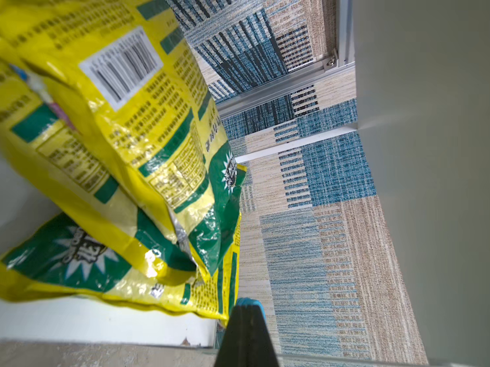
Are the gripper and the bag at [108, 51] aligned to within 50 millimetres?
no
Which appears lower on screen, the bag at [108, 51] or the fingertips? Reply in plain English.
In the photo, the fingertips appear lower than the bag at [108, 51].
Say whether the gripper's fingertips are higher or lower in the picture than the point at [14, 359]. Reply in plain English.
The gripper's fingertips are higher in the picture.
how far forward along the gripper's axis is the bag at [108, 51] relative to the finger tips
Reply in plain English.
Looks like 37 millimetres.
